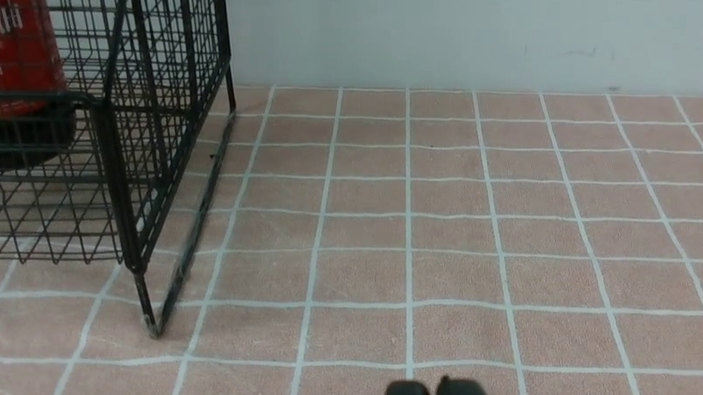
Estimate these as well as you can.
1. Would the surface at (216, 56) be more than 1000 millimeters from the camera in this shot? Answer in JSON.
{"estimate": false}
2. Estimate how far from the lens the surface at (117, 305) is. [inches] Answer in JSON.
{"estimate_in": 15.3}
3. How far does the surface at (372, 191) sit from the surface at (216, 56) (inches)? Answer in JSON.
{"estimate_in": 5.7}
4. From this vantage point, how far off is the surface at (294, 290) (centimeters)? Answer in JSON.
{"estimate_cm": 39.7}
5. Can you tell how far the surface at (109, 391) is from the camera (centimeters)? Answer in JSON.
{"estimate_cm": 34.2}
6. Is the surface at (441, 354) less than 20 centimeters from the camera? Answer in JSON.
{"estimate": false}
